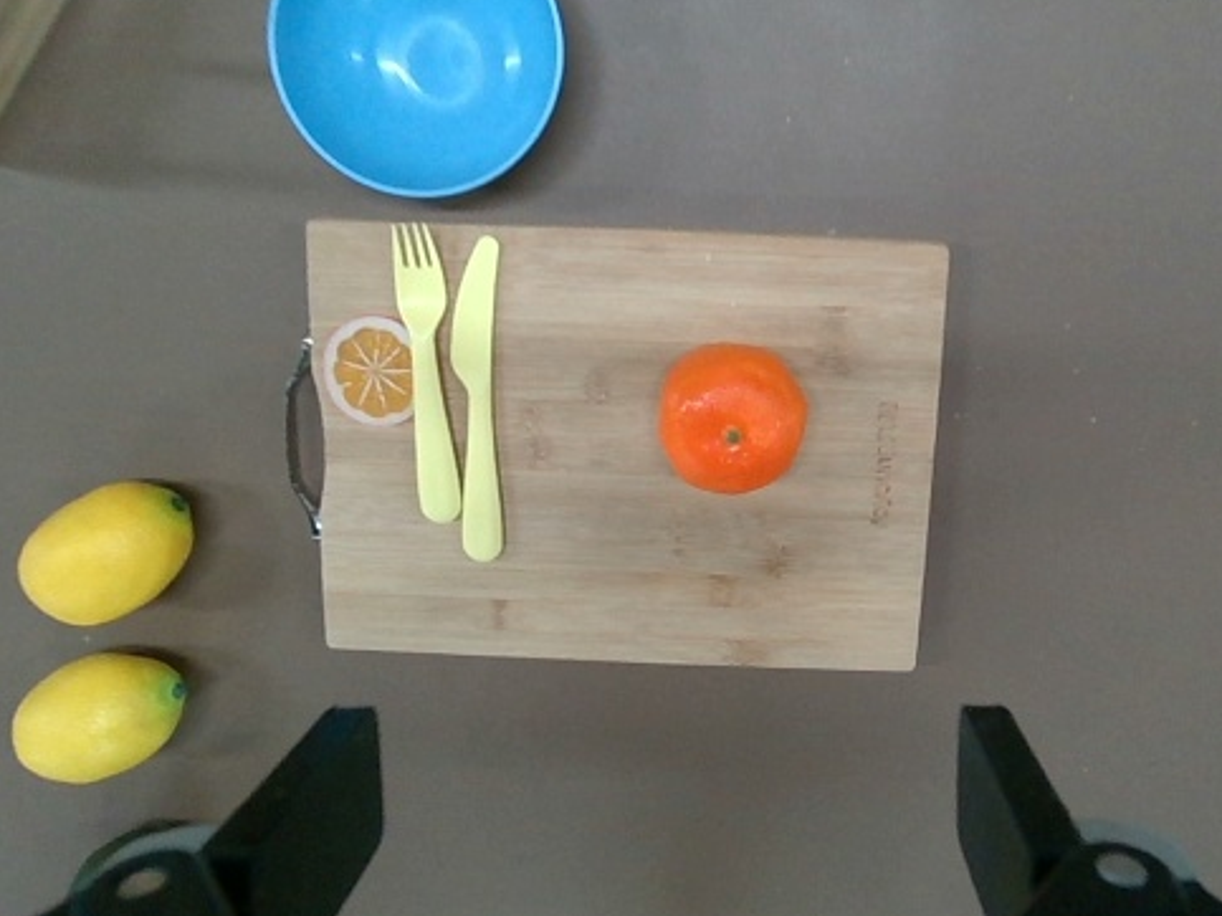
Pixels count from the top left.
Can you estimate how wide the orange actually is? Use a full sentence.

The breadth of the orange is about 7.1cm.

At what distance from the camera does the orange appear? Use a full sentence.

In camera coordinates, the orange has a depth of 46.0cm.

